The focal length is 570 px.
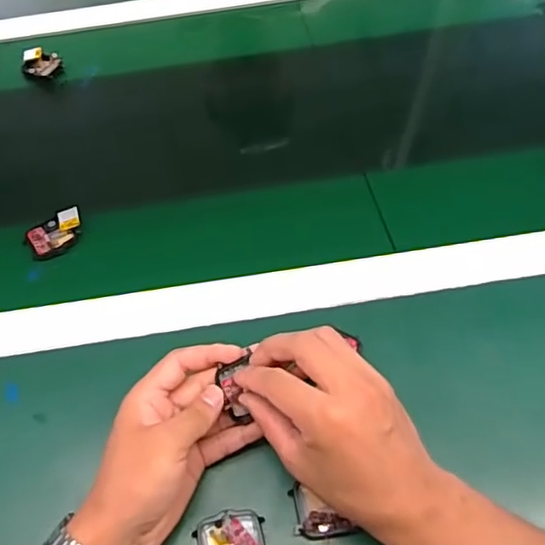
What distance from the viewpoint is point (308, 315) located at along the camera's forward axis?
47.4 cm

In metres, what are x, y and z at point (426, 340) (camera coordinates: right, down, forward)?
(0.120, 0.053, 0.470)

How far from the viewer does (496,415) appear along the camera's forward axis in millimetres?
444

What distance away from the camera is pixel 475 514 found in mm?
340

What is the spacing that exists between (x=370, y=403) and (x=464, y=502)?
78 mm

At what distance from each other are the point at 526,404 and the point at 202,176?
34.42 inches

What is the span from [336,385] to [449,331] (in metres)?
0.170

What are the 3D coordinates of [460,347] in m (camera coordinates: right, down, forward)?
(0.145, 0.057, 0.468)

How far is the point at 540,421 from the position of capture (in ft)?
1.452

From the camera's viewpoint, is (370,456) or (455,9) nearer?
(370,456)

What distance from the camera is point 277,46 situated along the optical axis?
1.021 meters

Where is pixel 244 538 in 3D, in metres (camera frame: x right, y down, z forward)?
(-0.020, 0.173, 0.386)

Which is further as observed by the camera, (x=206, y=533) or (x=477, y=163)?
(x=477, y=163)

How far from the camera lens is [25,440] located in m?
0.426

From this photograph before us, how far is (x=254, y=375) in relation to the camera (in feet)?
1.168

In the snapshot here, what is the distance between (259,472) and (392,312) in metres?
0.164

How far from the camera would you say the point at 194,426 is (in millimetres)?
370

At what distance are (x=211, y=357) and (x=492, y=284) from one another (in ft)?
0.826

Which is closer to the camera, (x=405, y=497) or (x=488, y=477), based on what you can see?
(x=405, y=497)

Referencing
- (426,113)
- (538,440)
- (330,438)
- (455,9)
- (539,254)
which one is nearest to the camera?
(330,438)

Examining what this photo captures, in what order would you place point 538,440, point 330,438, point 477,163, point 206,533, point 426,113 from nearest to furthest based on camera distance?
point 330,438
point 206,533
point 538,440
point 477,163
point 426,113

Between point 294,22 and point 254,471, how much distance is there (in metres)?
0.844

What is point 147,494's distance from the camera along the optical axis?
339 mm
